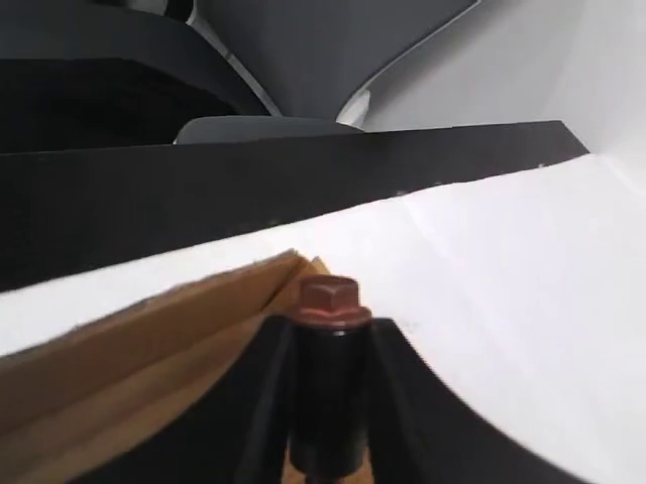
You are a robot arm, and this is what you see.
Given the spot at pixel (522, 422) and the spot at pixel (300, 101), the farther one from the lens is the spot at pixel (300, 101).
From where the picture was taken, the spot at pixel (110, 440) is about 0.176 m away.
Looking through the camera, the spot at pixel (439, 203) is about 0.374 m away.
